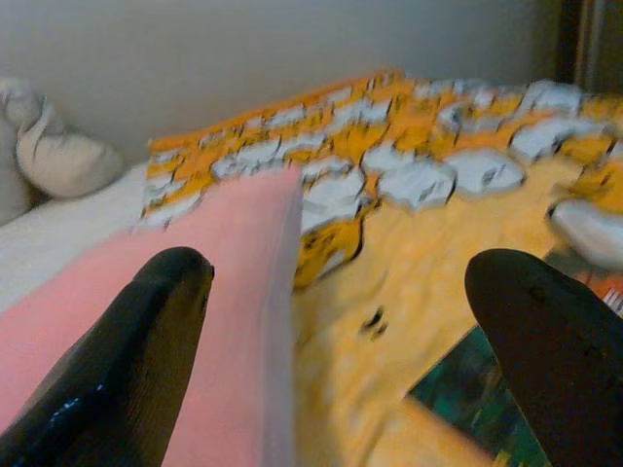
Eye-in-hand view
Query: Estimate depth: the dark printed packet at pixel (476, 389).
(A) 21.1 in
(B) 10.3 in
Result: (B)
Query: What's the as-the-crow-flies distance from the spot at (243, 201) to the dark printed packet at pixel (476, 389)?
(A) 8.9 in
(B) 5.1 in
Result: (A)
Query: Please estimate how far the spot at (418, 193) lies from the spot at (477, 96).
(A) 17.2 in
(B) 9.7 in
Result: (A)
